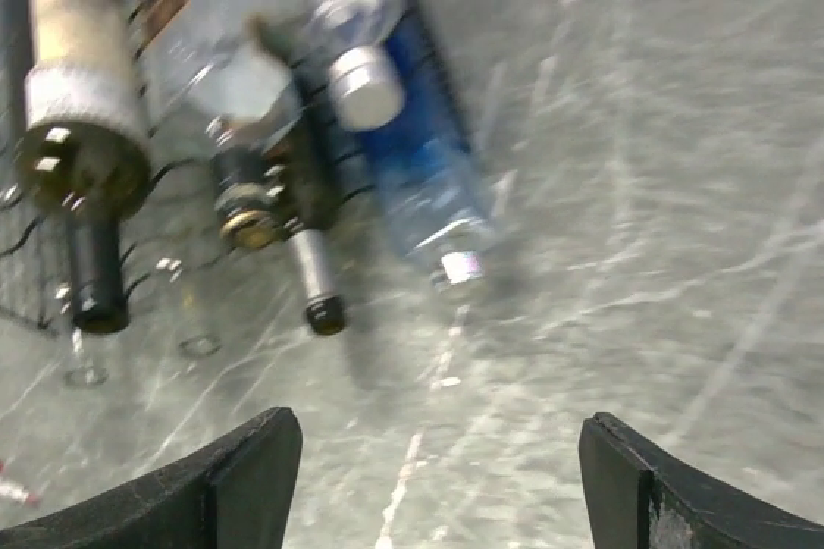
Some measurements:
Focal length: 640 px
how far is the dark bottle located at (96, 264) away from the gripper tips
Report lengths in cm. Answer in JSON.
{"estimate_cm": 28.7}

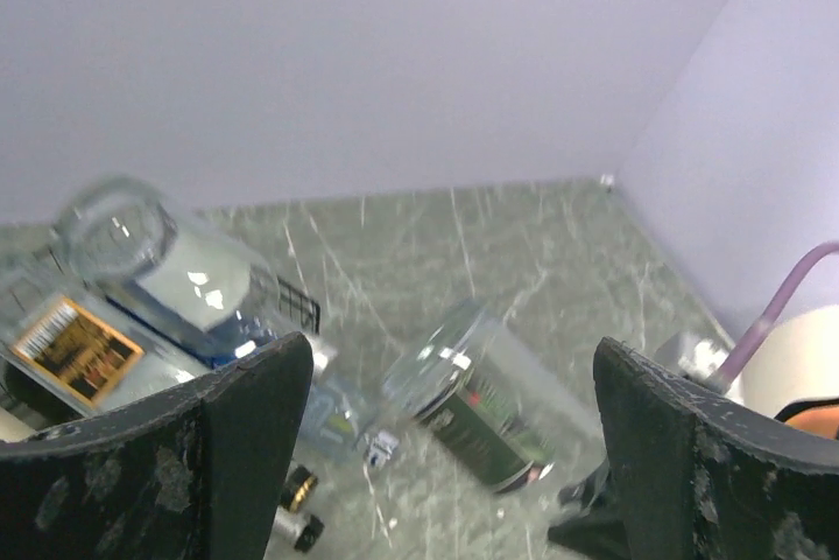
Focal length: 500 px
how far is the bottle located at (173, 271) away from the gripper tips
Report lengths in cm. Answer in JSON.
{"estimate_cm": 35.0}

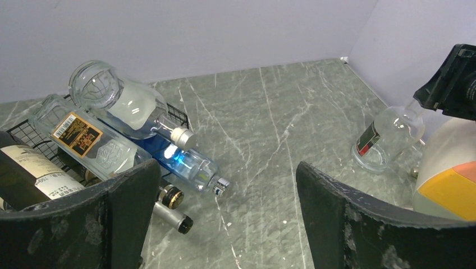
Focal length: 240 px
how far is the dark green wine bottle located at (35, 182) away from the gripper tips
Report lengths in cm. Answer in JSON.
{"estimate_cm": 28.5}

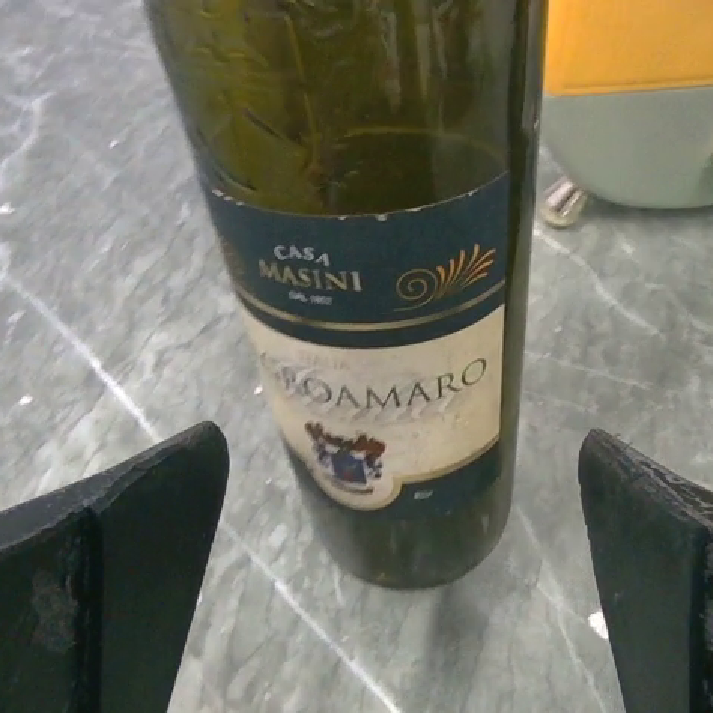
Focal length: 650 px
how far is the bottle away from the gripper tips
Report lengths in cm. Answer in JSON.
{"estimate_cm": 7.5}

